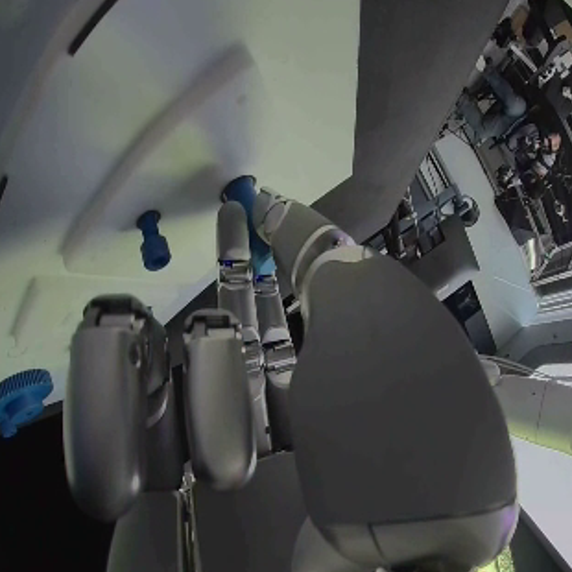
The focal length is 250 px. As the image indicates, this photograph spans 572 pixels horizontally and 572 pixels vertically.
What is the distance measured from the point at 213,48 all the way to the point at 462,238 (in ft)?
5.142

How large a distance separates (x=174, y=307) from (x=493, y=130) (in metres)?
2.915

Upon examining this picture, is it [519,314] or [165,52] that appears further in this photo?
[519,314]

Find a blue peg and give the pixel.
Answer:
[244,205]

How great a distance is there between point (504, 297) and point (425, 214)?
7.526 feet

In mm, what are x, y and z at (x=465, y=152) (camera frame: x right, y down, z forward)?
(2204, -1399, 2432)

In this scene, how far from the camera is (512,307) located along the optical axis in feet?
7.694

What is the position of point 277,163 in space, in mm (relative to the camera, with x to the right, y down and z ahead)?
(-6, -60, 146)

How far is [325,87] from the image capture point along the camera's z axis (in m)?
0.114

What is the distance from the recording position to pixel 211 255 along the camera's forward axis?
19.3 centimetres

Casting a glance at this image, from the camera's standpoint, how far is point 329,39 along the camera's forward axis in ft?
0.288

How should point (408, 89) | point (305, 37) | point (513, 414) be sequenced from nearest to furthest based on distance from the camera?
point (305, 37), point (408, 89), point (513, 414)

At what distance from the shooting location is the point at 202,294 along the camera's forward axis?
253 millimetres

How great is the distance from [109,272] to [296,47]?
131 mm

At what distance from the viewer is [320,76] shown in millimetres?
105

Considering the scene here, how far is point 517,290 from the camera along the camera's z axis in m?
2.319

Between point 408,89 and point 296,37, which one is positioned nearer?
point 296,37

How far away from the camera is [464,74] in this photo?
154 millimetres
